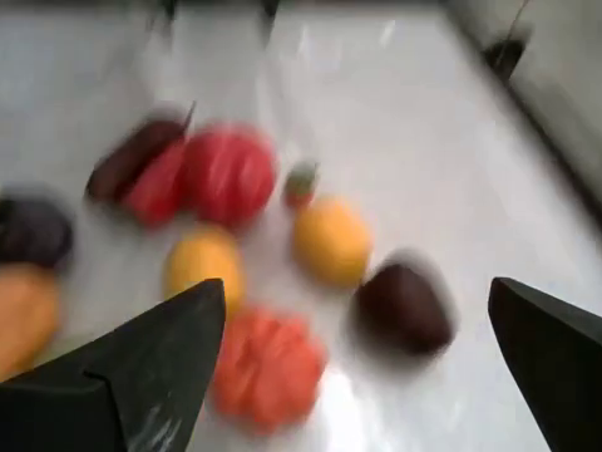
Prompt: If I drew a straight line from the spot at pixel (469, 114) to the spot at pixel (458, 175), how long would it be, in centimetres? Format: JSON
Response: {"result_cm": 11.1}

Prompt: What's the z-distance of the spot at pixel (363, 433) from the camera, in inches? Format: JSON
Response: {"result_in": 10.8}

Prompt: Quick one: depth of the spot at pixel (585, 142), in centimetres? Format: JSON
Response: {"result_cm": 187.1}

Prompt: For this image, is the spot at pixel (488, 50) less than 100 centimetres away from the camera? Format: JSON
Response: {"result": true}

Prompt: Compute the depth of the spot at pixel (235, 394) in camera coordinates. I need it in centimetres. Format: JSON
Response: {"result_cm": 24.0}

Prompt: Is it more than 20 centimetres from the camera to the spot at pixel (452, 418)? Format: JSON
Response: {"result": true}

